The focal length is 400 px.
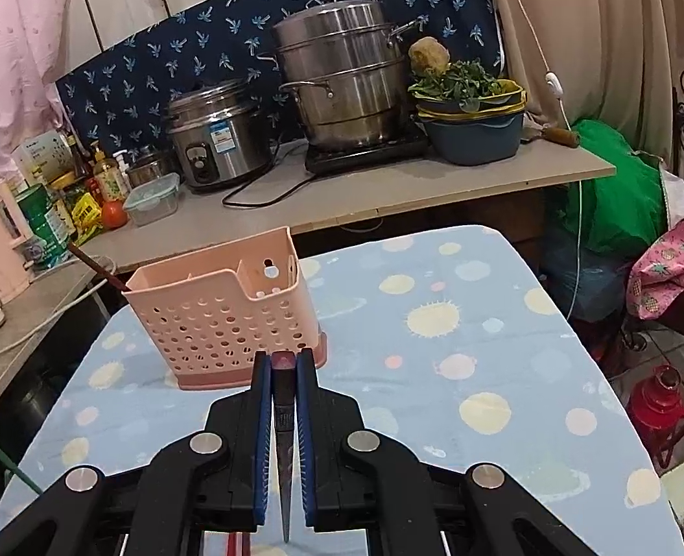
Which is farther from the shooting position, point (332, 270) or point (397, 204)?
point (397, 204)

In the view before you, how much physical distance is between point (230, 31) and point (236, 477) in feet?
4.052

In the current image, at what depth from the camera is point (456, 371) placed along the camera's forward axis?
38.2cm

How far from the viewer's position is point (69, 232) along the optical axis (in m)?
0.941

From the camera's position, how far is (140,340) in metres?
0.562

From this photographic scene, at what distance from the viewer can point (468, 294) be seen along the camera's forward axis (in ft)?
1.574

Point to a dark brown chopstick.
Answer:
(283, 452)

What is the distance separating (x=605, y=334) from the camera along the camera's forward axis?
1.022 meters

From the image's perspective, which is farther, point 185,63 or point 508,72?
point 185,63

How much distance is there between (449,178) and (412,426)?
0.524 m

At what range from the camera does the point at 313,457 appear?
7.7 cm

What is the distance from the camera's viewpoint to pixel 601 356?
1048 mm

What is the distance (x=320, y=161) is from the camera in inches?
33.77

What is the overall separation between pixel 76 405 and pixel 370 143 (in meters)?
0.757

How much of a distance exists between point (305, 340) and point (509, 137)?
59.4cm

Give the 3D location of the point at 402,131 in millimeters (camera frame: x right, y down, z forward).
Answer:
(144, -330, 868)

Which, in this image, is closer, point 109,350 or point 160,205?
point 109,350

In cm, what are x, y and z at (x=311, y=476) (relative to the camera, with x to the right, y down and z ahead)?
(-0.5, 3.9, 7.3)
